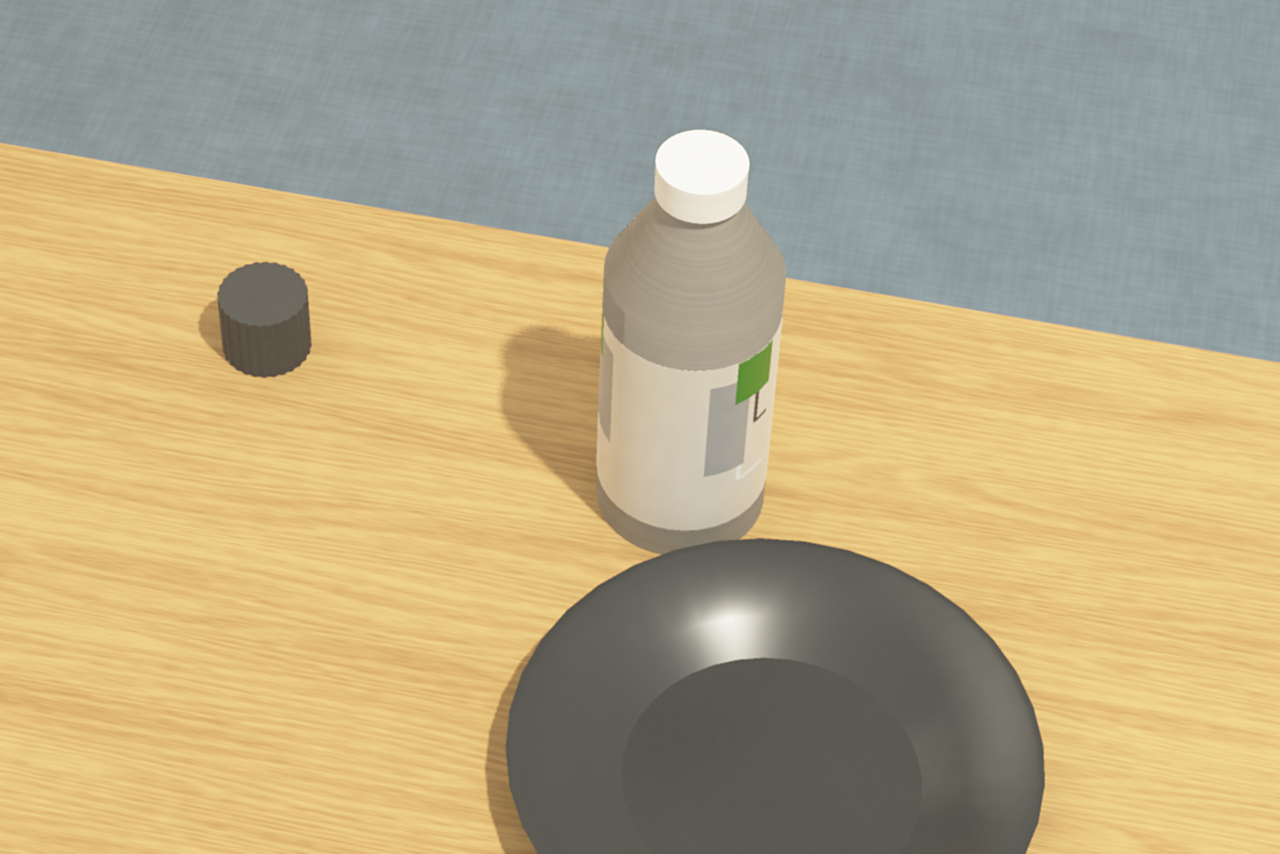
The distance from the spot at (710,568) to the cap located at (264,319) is 0.195m.
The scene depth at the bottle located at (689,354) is 0.969m.
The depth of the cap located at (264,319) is 1.080m.
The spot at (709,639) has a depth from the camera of 1.014m.
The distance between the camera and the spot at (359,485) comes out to 1.065m.
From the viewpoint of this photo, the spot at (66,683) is 1.002m away.
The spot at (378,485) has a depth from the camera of 1.066m.
